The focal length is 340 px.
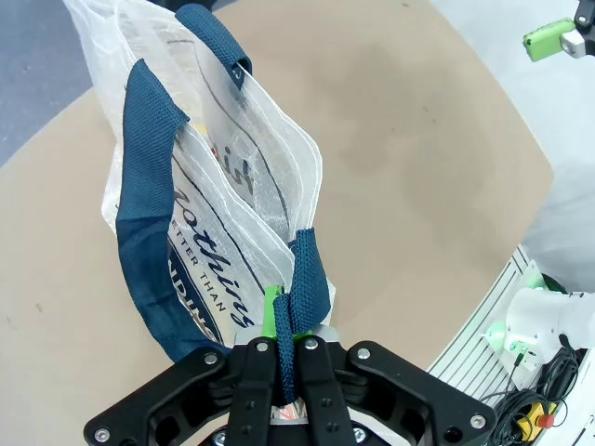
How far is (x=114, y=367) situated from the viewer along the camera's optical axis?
0.337 m

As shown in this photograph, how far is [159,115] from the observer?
11.9cm

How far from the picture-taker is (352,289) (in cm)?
41.2

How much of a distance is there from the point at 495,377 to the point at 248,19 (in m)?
0.864

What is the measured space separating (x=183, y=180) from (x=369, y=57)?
424 mm

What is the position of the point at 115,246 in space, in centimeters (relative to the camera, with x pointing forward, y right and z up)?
(35.6, -21.2, -2.2)

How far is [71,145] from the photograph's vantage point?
0.354 meters

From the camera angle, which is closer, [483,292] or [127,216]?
[127,216]

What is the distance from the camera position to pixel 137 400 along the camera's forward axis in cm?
8.0

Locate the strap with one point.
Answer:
(306, 278)

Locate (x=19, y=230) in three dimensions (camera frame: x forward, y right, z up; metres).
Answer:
(0.326, -0.353, -0.004)

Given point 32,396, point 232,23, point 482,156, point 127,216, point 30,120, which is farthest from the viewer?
point 30,120

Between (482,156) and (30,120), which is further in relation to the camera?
(30,120)

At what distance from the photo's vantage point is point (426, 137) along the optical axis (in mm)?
464

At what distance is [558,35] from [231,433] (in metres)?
0.236

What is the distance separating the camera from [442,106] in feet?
1.572

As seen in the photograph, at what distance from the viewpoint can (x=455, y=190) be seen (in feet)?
1.527

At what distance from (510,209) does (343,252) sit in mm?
321
